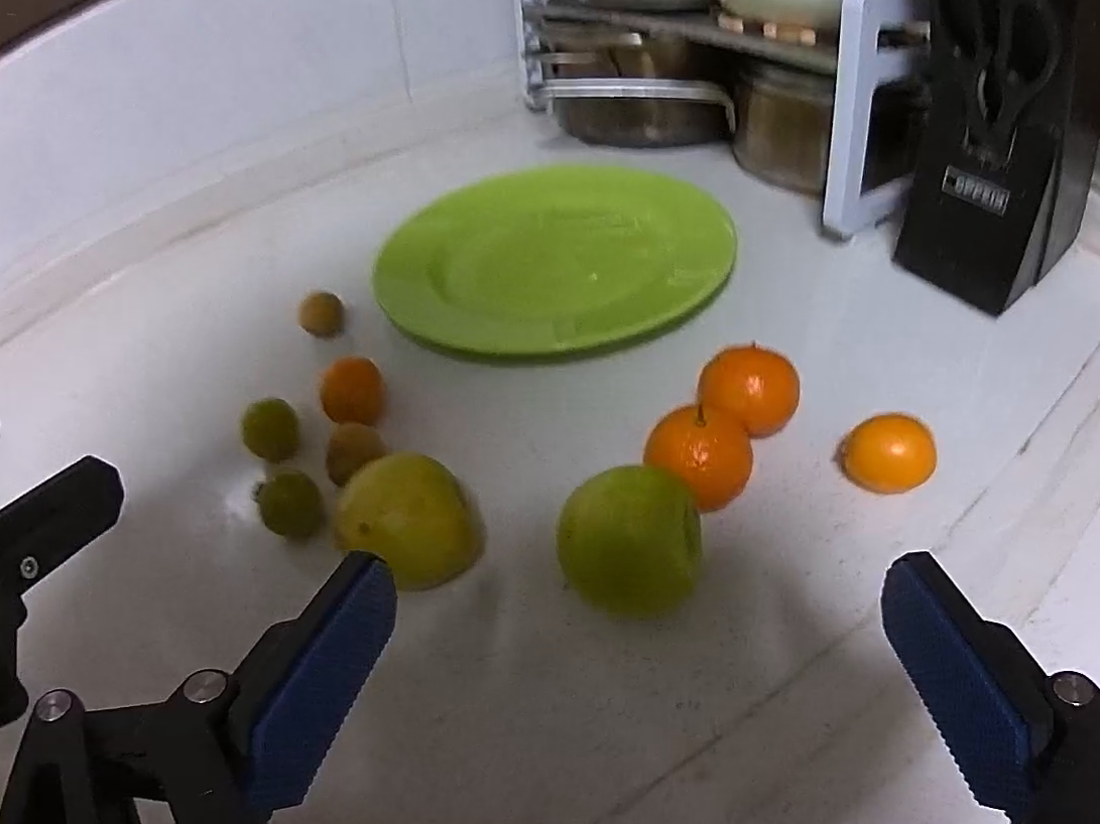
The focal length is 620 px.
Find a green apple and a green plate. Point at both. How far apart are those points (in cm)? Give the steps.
Green apple: pixel (632, 528), depth ≈ 18.2 cm
Green plate: pixel (548, 260), depth ≈ 37.7 cm
Gap across the image ≈ 12.8 cm
Depth gap = 37.7 - 18.2 = 19.5 cm
Straight-line distance = sqrt(gap across the image^2 + depth gap^2) = sqrt(12.8^2 + 19.5^2) = 23.3 cm
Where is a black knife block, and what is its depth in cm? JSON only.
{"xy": [991, 215], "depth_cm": 30.5}
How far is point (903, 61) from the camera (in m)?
0.326
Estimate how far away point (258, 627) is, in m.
0.194
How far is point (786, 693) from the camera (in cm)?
17.9
